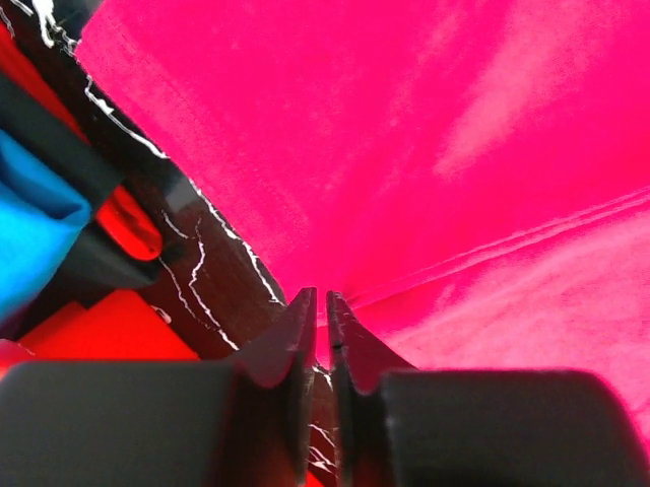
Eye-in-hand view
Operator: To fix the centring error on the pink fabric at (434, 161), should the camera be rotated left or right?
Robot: Right
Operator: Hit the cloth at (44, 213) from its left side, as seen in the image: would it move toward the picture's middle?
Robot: Yes
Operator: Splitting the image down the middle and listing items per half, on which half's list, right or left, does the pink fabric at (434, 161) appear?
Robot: Right
